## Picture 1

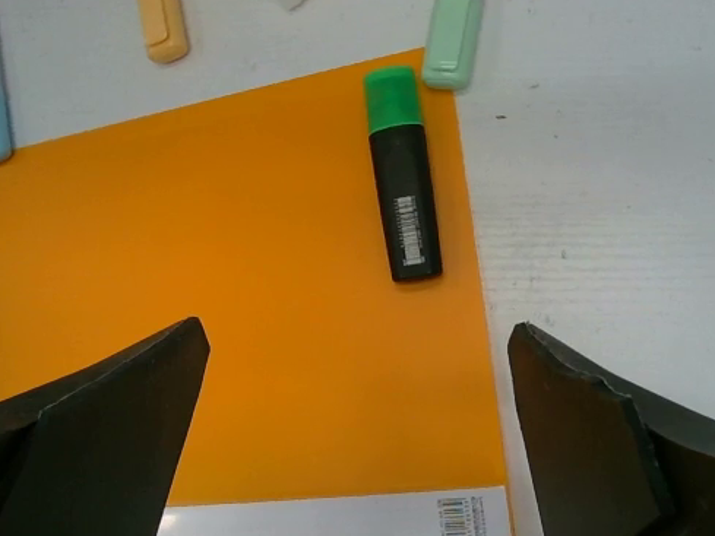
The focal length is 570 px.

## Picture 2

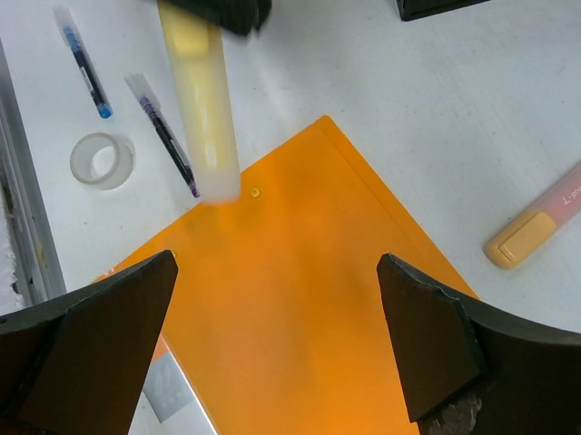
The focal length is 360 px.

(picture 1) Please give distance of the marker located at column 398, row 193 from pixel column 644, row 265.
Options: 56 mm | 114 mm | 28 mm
114 mm
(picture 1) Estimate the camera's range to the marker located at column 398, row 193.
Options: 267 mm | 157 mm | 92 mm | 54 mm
267 mm
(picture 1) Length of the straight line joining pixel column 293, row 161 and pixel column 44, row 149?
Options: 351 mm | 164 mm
164 mm
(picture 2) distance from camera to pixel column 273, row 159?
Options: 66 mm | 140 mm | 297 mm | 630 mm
297 mm
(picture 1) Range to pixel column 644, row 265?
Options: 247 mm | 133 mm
247 mm
